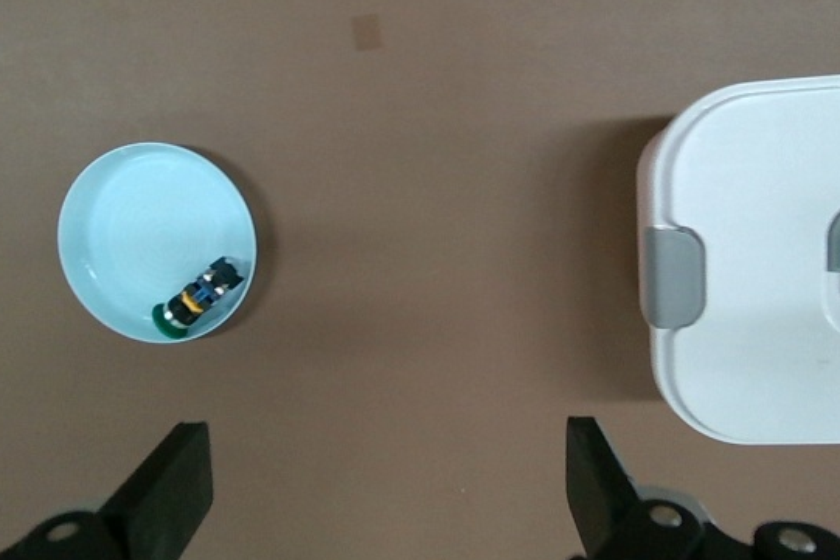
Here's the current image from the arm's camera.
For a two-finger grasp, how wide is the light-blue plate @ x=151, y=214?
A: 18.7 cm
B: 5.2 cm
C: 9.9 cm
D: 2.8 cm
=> A
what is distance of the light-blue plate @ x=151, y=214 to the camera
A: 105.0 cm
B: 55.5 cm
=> B
